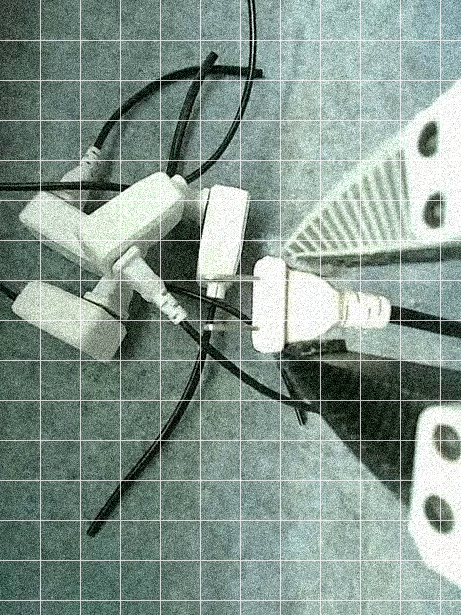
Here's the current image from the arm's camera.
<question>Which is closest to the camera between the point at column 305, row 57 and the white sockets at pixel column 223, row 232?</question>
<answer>The white sockets at pixel column 223, row 232</answer>
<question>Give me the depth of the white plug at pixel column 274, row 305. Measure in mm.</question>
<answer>124 mm</answer>
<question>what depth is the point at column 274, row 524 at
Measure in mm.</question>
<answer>208 mm</answer>
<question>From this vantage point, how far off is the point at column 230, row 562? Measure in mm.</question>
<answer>205 mm</answer>
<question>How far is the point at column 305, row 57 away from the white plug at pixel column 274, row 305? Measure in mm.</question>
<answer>216 mm</answer>
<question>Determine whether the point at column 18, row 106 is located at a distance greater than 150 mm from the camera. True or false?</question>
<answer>True</answer>
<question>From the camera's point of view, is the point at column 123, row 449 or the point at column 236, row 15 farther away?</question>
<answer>The point at column 236, row 15</answer>
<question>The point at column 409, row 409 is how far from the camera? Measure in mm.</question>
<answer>84 mm</answer>
